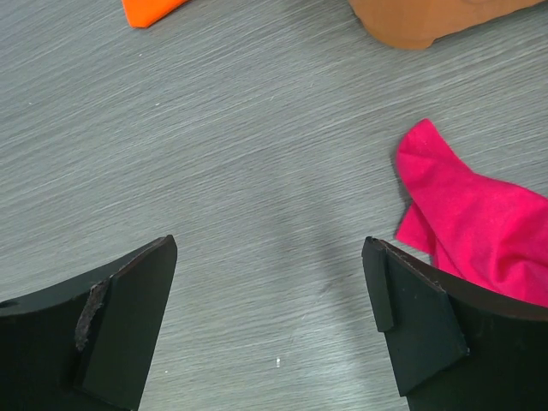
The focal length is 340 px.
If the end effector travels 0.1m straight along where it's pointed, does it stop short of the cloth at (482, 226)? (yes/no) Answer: no
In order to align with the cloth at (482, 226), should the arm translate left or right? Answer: right
